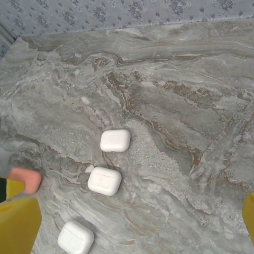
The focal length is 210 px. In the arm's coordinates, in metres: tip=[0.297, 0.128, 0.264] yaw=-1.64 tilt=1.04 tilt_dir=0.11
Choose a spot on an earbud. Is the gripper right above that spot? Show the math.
Earbud: at (105, 181)
Where the gripper would land: (193, 240)
Error right in the image ~ -0.134 m
Error up in the image ~ 0.094 m
Image right, in the arm's axes = (cos(yaw), sin(yaw)) = (cos(-1.64), sin(-1.64)) = (-0.069, -0.998)
Image up, in the arm's axes = (-sin(yaw), cos(yaw)) = (0.998, -0.069)
Move = error right * image right + error up * image up = -0.134 * (-0.069, -0.998) + 0.094 * (0.998, -0.069) = (0.103, 0.127) m
Target = tip + move = (0.297, 0.128) + (0.103, 0.127) = (0.400, 0.255) m
Distance to move = sqrt(0.103**2 + 0.127**2) = 0.164 m
Lined up (within 0.02 m)? 0.164 >= 0.02, so no
